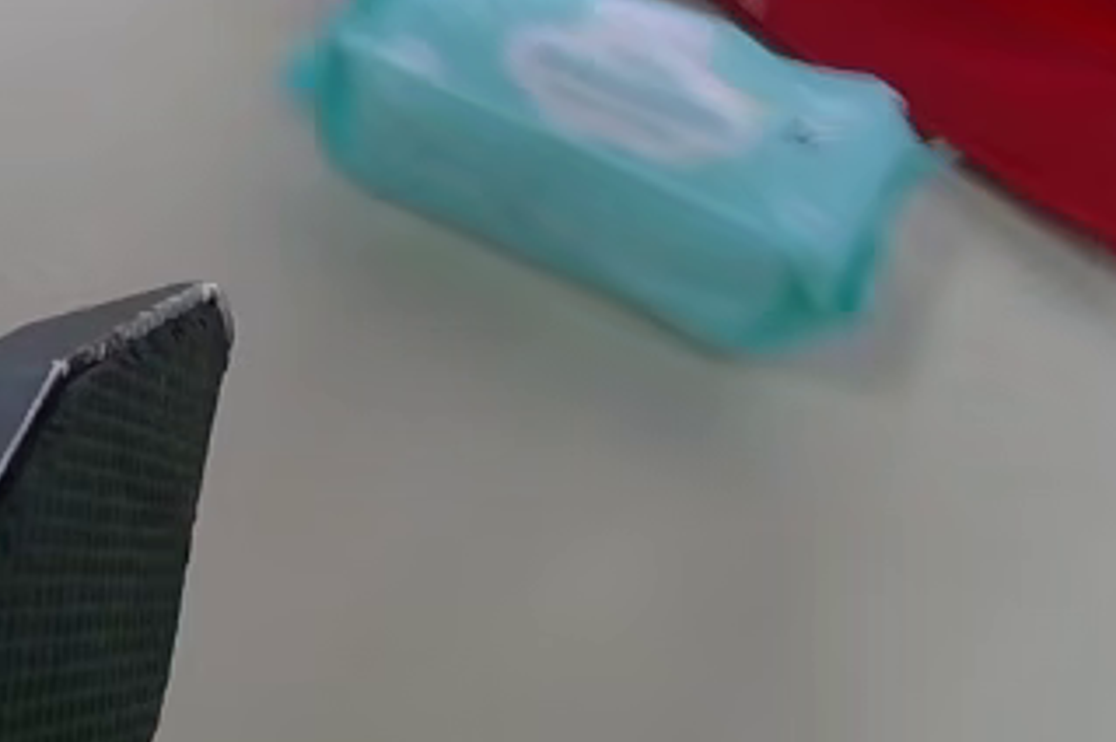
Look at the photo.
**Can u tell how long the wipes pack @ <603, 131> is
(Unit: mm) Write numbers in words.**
ninety-three millimetres

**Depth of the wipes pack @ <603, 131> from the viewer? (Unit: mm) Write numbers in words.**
two hundred two millimetres

